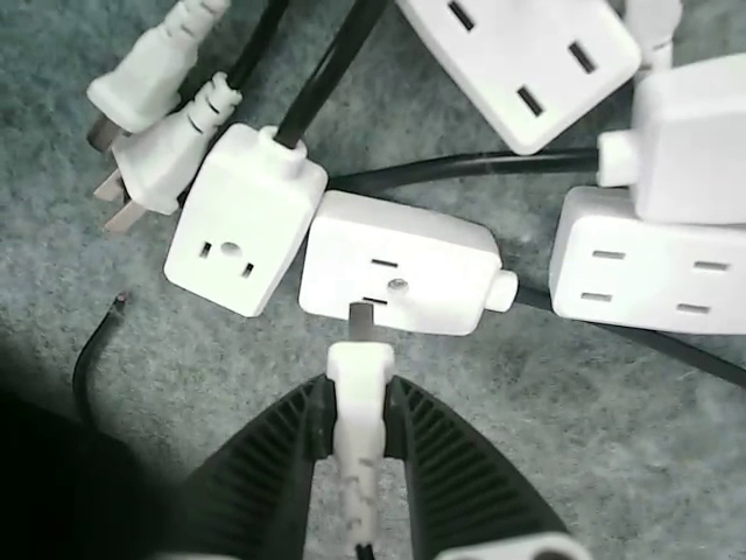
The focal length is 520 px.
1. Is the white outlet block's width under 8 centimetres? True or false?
True.
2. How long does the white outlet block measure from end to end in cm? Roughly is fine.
6
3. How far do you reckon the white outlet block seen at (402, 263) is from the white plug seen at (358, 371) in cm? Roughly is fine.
3
